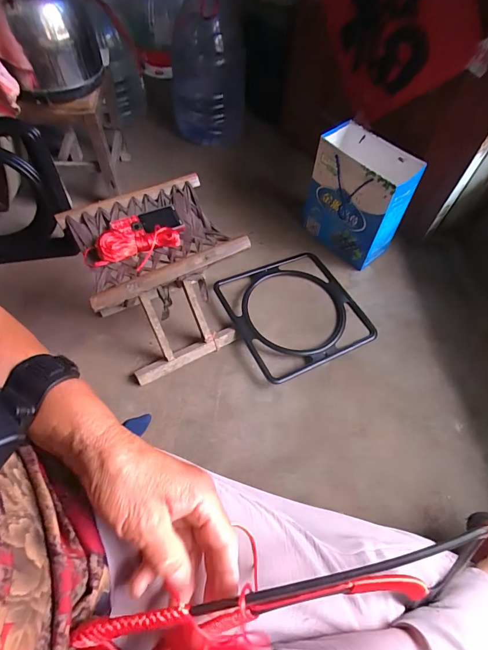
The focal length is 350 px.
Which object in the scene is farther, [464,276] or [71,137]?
[71,137]

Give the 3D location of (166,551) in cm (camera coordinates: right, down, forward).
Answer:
(-5.2, 15.3, 24.1)

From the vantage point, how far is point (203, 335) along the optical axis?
0.840 meters

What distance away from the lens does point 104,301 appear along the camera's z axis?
1.793 feet

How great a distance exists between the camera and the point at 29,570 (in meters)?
0.219

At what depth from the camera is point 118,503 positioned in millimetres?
236

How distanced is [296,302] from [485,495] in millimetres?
588

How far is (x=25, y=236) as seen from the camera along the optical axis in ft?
3.309

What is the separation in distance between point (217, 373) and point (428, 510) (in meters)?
0.513

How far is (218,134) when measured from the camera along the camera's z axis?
1326 millimetres

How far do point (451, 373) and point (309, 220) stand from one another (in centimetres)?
57.3

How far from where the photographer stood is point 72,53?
793mm

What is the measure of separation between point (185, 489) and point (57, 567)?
9.0 centimetres

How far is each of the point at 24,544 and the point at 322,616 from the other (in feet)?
0.856

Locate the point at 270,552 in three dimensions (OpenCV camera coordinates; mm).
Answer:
(25, 209, 326)

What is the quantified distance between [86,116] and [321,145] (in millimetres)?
591

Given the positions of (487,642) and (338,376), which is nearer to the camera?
(487,642)

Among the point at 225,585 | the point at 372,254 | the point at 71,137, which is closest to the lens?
the point at 225,585

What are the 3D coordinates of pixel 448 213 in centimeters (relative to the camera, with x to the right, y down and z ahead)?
(55.1, -30.2, 94.8)

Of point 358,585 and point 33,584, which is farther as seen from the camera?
point 358,585

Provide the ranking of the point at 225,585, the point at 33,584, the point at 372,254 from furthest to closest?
the point at 372,254 > the point at 225,585 > the point at 33,584

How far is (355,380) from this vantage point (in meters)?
0.830

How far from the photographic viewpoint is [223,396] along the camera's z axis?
0.806 m
